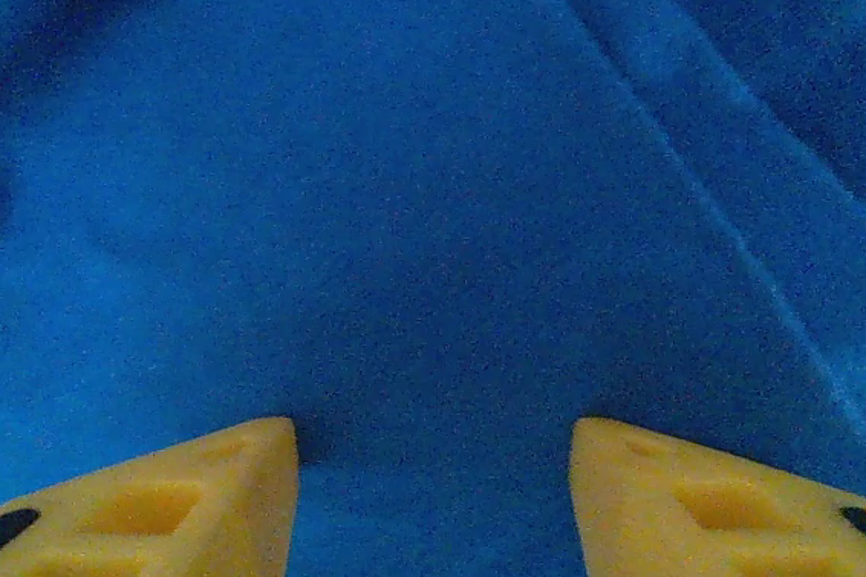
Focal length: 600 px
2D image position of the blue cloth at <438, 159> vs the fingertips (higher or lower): higher
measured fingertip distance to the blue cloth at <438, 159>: 2 inches
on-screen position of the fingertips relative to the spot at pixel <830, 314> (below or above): below
